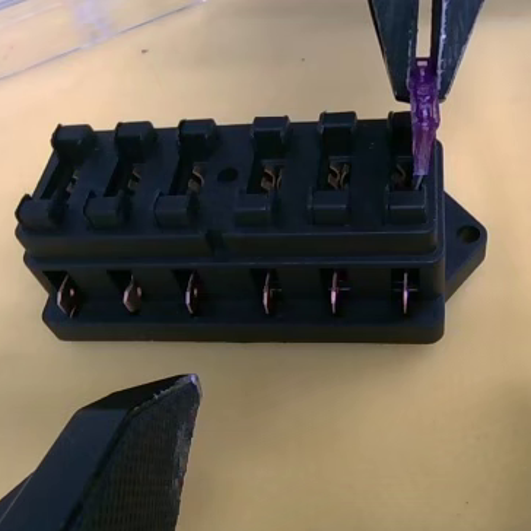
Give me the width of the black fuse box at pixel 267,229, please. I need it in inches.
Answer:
1.9
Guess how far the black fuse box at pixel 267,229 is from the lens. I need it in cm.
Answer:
11.5
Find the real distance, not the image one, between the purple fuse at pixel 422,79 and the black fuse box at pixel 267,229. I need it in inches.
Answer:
1.6
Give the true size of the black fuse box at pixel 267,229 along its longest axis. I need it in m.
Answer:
0.104
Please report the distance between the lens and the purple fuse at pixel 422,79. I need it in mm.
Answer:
104
